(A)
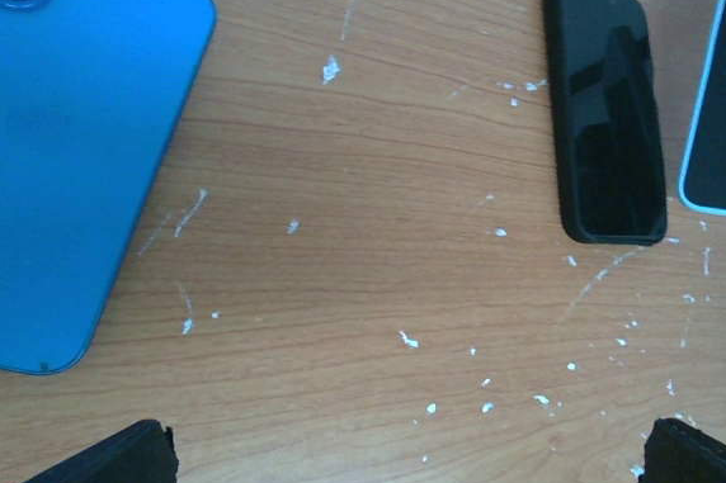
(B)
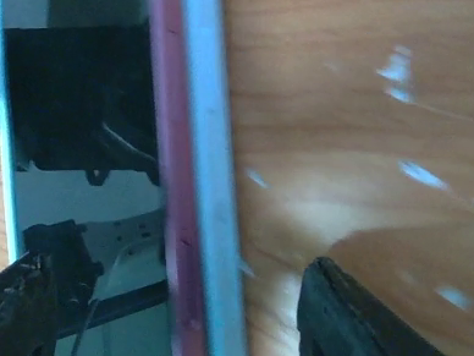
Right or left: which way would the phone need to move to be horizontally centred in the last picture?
right
